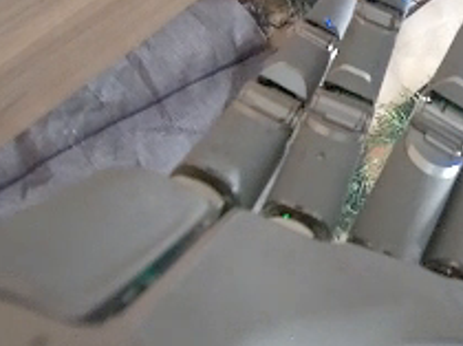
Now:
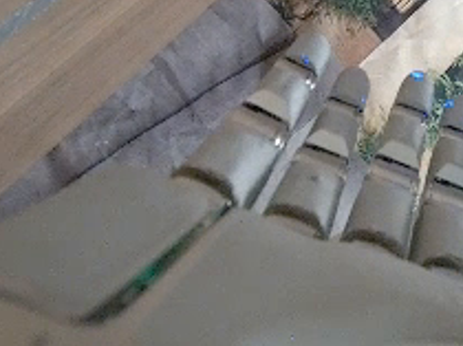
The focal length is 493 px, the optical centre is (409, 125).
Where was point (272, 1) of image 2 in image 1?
[249, 7]
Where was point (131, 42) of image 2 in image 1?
[93, 40]
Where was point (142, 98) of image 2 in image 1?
[113, 91]
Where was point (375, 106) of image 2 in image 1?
hidden
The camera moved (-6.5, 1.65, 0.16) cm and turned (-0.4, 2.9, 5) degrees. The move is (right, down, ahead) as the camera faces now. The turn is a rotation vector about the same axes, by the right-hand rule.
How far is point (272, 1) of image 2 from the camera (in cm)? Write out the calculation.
In image 1: (249, 7)
Lens distortion: small, but non-square pixels can throw off triangulation
Depth by eye ≈ 52.6 cm
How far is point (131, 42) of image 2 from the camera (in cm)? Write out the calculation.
In image 1: (93, 40)
Lens distortion: small, but non-square pixels can throw off triangulation
Depth by eye ≈ 39.0 cm
